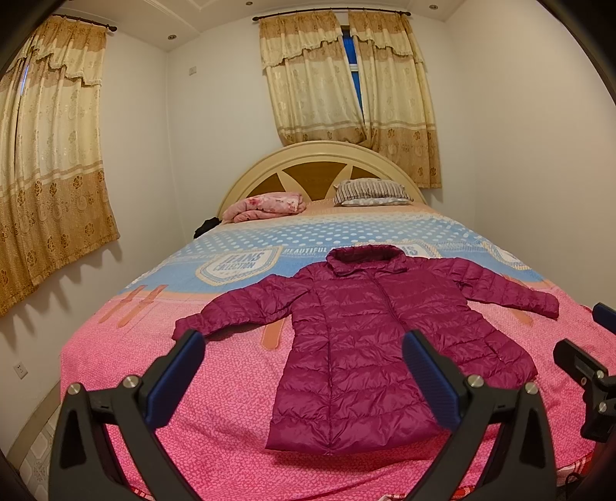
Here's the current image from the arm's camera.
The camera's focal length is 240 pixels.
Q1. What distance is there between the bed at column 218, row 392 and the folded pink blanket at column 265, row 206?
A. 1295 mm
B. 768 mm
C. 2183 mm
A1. A.

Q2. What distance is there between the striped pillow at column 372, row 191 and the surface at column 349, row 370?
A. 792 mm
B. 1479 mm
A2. B.

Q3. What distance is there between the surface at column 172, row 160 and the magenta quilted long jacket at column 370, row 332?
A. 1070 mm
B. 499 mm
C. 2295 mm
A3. C.

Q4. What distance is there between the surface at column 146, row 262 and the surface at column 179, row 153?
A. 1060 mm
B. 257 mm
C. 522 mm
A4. A.

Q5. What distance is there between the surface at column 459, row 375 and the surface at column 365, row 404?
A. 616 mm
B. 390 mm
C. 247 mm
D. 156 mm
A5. C.

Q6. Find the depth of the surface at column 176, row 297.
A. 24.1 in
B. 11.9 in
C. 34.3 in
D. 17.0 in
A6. A.

